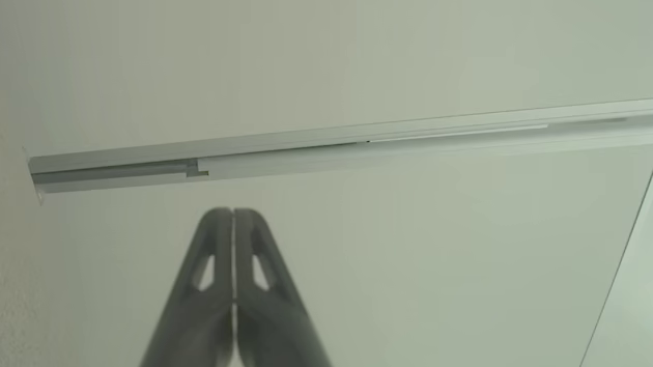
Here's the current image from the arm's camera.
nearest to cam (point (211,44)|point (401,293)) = Point (211,44)
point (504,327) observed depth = 108 centimeters
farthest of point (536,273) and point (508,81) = Point (536,273)
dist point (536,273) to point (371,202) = 38 centimeters
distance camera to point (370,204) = 87 centimeters
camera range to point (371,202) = 87 centimeters
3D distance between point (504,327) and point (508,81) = 53 centimeters
